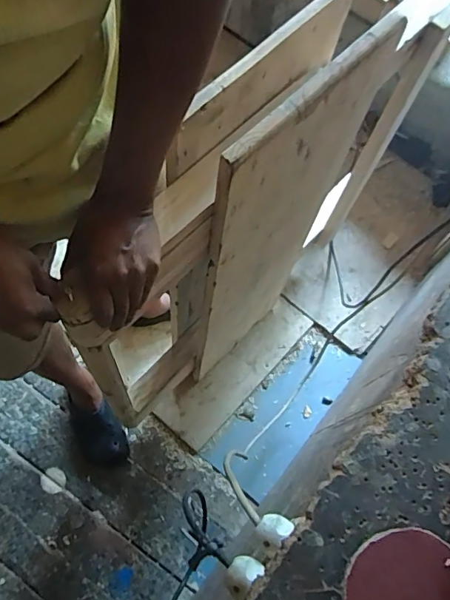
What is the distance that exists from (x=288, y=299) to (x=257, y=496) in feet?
1.726

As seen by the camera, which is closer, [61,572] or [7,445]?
[61,572]

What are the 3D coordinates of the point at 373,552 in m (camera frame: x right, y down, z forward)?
(0.101, 0.172, 0.321)

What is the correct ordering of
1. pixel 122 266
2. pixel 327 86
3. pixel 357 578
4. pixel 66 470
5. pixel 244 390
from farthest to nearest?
1. pixel 244 390
2. pixel 66 470
3. pixel 327 86
4. pixel 122 266
5. pixel 357 578

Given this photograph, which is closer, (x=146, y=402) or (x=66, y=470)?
(x=146, y=402)

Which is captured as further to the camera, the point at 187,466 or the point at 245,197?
the point at 187,466

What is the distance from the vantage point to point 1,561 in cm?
99.6

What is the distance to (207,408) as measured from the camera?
1182 millimetres

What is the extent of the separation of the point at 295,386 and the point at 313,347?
0.125 m

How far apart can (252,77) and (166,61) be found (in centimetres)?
19.5

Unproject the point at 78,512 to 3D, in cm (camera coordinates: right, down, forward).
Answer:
(-33.8, 48.9, 105.5)

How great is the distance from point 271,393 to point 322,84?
0.835 metres

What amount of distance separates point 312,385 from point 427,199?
691 millimetres

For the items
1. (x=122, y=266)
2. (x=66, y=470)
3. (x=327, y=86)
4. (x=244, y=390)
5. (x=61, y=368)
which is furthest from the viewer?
(x=244, y=390)

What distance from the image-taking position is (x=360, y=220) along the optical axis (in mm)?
1459

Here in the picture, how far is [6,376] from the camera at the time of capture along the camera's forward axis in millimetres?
729

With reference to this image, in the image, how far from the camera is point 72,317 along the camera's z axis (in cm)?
47.7

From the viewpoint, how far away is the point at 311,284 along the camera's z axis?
4.464 ft

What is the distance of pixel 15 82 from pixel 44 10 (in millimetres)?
50

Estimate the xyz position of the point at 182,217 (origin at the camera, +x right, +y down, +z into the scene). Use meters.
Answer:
(-0.047, -0.089, 0.537)

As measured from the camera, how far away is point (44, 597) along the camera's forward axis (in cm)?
96.5

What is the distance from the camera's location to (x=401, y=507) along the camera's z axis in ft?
1.204

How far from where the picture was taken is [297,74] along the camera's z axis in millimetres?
629
